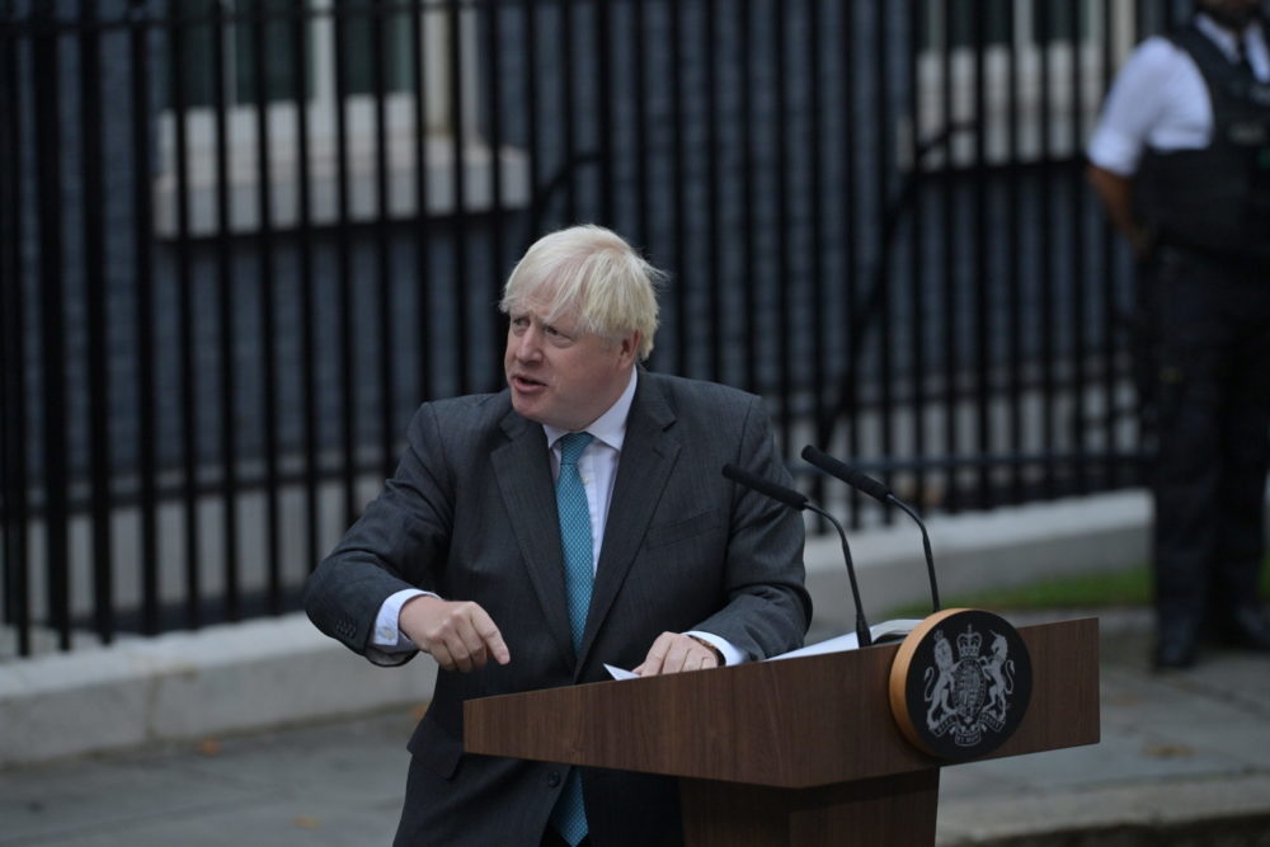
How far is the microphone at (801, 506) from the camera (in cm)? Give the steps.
Edges: (729, 464), (871, 644)
Real span parallel to the image plane ≈ 29.1 cm
Apparent span = √((871 − 729)² + (644 − 464)²) = 229 px
Focal length ≈ 7050 px
Depth = focal length × real span / apparent span = 7050 × 29.1 / 229 = 895.9 cm
